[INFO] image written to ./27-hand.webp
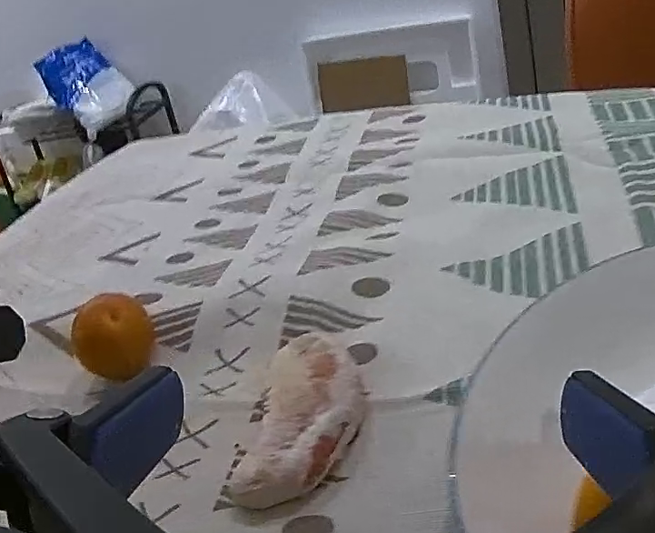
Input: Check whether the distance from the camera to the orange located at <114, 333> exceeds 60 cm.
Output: Nope
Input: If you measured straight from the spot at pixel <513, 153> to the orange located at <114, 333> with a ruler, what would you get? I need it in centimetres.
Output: From the spot at pixel <513, 153> to the orange located at <114, 333> it is 27.5 cm.
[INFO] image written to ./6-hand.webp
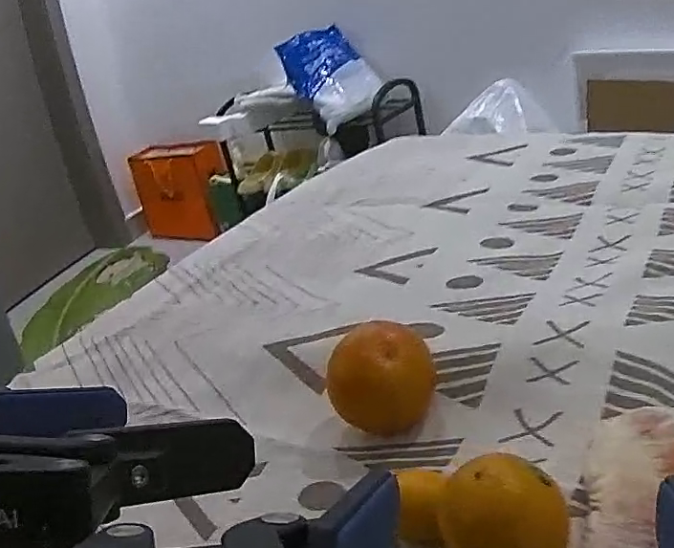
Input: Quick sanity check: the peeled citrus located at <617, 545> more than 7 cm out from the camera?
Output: Yep
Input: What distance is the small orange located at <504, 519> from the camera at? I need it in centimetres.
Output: The depth of the small orange located at <504, 519> is 17.6 cm.
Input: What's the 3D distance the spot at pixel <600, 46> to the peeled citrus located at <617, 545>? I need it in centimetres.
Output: Going straight from the spot at pixel <600, 46> to the peeled citrus located at <617, 545> covers 164.5 cm.
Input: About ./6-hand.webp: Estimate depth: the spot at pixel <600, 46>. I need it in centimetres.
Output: The camera sees the spot at pixel <600, 46> at a depth of 158.9 cm.
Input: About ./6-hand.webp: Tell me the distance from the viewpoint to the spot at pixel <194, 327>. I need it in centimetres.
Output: From the lens, the spot at pixel <194, 327> is about 38.1 cm away.
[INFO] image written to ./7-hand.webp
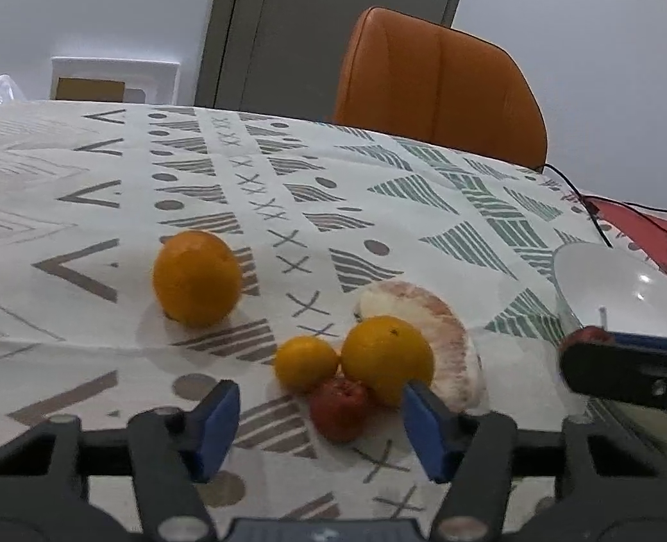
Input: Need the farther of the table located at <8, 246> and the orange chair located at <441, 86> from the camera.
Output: From the camera's viewpoint, the farther of the table located at <8, 246> and the orange chair located at <441, 86> is the orange chair.
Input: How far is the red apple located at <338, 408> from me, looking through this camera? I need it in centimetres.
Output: The distance between the lens and the red apple located at <338, 408> is 16.9 cm.
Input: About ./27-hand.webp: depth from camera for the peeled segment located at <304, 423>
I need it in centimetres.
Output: The z-distance from the camera to the peeled segment located at <304, 423> is 24.7 cm.
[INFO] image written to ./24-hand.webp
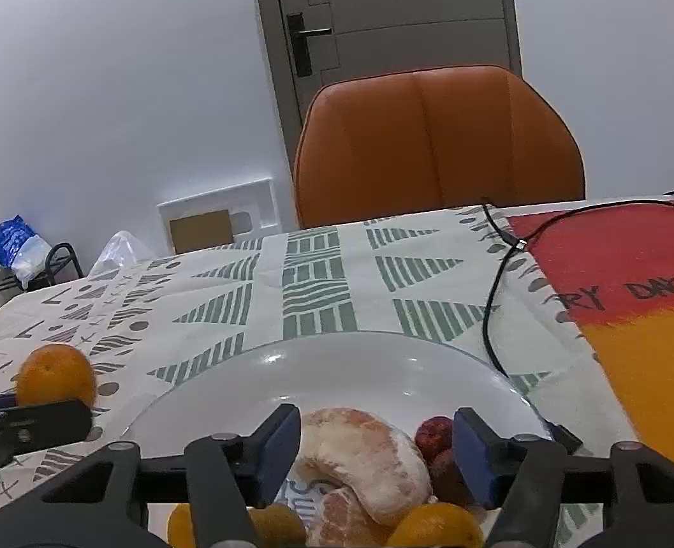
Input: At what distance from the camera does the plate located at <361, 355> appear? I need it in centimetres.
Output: In camera coordinates, the plate located at <361, 355> has a depth of 25.8 cm.
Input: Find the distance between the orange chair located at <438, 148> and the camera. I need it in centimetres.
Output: From the lens, the orange chair located at <438, 148> is about 77.3 cm away.
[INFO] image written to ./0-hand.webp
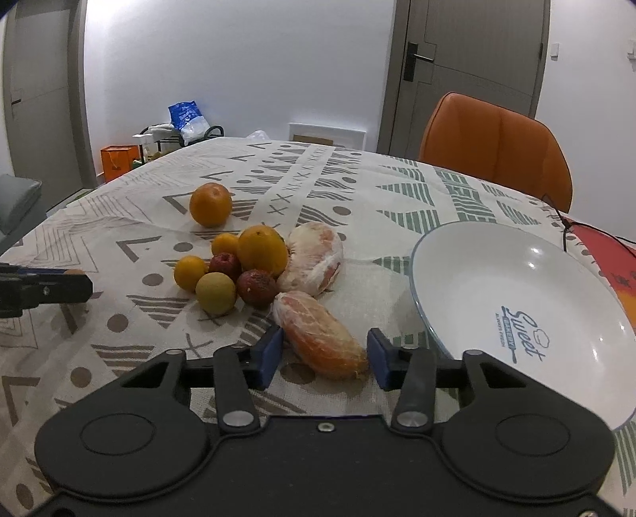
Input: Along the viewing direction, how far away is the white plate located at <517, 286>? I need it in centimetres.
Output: The camera is separated from the white plate located at <517, 286> by 21.9 cm.
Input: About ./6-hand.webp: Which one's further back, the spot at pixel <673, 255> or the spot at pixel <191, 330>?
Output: Of the spot at pixel <673, 255> and the spot at pixel <191, 330>, the more remote from the camera is the spot at pixel <191, 330>.
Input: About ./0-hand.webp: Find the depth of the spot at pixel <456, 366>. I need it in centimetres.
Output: The range from the camera to the spot at pixel <456, 366> is 8.6 cm.
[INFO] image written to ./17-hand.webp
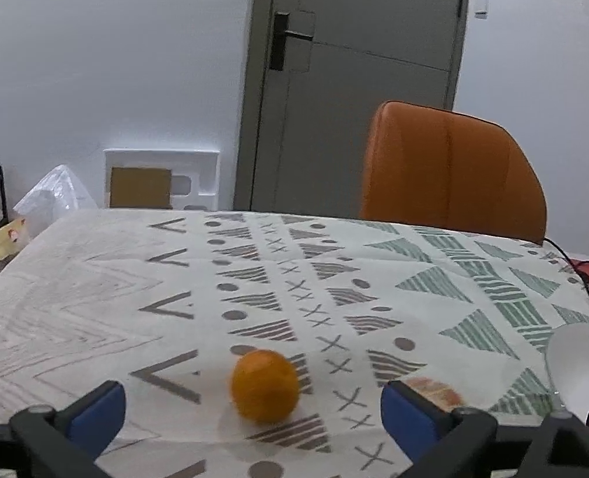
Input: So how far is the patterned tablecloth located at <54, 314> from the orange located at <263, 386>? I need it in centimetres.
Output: Straight-line distance, the patterned tablecloth located at <54, 314> to the orange located at <263, 386>: 18.0 cm.
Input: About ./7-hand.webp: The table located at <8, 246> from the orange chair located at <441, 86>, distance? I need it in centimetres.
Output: Straight-line distance, the table located at <8, 246> to the orange chair located at <441, 86>: 79.3 cm.
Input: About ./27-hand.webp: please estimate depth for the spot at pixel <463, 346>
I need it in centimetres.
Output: Measured from the camera, the spot at pixel <463, 346> is 28.2 cm away.
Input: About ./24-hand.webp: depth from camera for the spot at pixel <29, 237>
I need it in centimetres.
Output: The distance between the camera and the spot at pixel <29, 237> comes out to 173.2 cm.
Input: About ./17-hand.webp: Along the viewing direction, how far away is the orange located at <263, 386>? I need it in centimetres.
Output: The z-distance from the camera to the orange located at <263, 386> is 22.3 cm.
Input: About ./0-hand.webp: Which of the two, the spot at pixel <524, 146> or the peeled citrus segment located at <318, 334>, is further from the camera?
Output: Of the spot at pixel <524, 146> and the peeled citrus segment located at <318, 334>, the more distant from the viewpoint is the spot at pixel <524, 146>.
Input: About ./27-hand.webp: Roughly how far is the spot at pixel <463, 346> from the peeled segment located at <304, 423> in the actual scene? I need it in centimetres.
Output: The actual distance between the spot at pixel <463, 346> and the peeled segment located at <304, 423> is close to 7.9 cm.
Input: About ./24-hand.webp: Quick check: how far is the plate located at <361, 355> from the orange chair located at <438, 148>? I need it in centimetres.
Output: The straight-line distance between the plate located at <361, 355> and the orange chair located at <438, 148> is 59.7 cm.
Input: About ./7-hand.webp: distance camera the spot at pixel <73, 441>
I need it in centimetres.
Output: By my estimate, the spot at pixel <73, 441> is 7.9 cm from the camera.
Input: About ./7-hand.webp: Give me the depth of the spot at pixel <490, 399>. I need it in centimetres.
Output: The spot at pixel <490, 399> sits 21.5 cm from the camera.
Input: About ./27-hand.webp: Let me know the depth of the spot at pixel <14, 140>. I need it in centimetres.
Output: The spot at pixel <14, 140> appears at a camera distance of 197.3 cm.
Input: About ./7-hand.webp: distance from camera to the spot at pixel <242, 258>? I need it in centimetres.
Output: The camera sees the spot at pixel <242, 258> at a depth of 24.7 cm.
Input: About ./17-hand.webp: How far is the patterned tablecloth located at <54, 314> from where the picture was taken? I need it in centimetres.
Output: The patterned tablecloth located at <54, 314> appears at a camera distance of 28.9 cm.
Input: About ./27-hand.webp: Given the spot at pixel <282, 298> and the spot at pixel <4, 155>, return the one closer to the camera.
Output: Looking at the spot at pixel <282, 298> and the spot at pixel <4, 155>, what sits nearer the lens is the spot at pixel <282, 298>.
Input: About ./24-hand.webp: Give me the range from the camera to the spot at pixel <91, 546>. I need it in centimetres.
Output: The depth of the spot at pixel <91, 546> is 5.2 cm.
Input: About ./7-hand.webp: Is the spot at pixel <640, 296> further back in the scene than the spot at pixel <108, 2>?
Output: Nope
